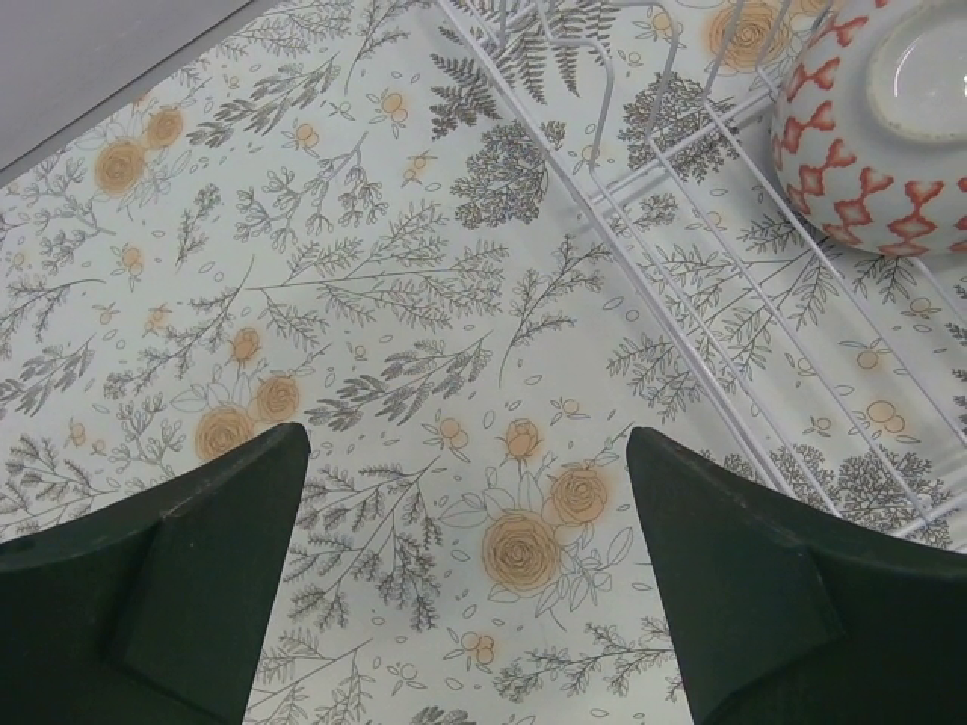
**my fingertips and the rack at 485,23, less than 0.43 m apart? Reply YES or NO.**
YES

